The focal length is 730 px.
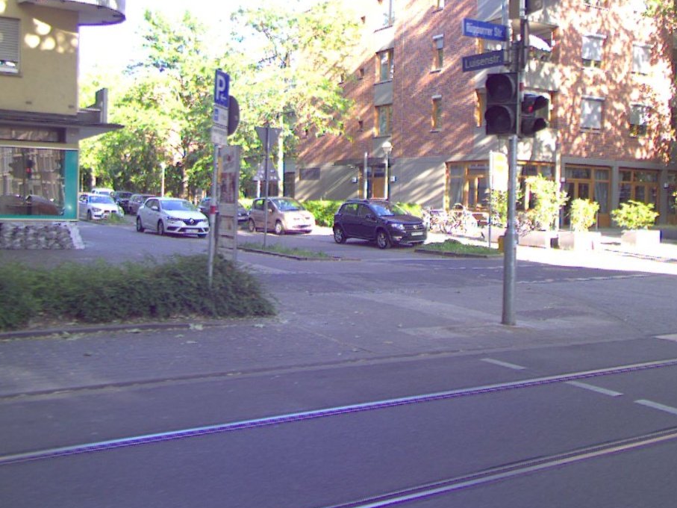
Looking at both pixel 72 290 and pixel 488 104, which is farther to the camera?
pixel 488 104

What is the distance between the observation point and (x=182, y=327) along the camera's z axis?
8133 mm

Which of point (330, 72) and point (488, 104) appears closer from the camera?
point (488, 104)

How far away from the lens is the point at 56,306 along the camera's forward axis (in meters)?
8.15

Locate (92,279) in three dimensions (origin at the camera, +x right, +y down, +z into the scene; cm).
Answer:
(-288, 30, 842)

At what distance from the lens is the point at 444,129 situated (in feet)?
123

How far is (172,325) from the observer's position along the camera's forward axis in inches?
323

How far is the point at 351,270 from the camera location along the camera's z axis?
582 inches

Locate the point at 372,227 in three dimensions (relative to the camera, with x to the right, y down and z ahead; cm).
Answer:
(114, -89, 2575)

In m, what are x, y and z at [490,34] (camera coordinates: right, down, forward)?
(1.90, -2.68, 9.34)

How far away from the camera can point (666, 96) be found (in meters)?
41.0

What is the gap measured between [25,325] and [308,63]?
33.7 m

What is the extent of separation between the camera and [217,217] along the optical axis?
984 cm

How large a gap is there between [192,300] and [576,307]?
5.52 m

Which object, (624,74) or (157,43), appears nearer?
(624,74)

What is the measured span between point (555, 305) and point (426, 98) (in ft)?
94.8

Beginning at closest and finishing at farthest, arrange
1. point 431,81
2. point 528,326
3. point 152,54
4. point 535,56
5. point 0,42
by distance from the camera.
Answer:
point 528,326 < point 0,42 < point 535,56 < point 431,81 < point 152,54

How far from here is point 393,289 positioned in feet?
39.7

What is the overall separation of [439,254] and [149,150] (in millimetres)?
46913

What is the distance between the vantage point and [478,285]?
1322cm

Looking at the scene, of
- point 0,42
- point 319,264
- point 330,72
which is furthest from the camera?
point 330,72

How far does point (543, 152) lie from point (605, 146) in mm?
4580

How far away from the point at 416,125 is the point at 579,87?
8167 mm
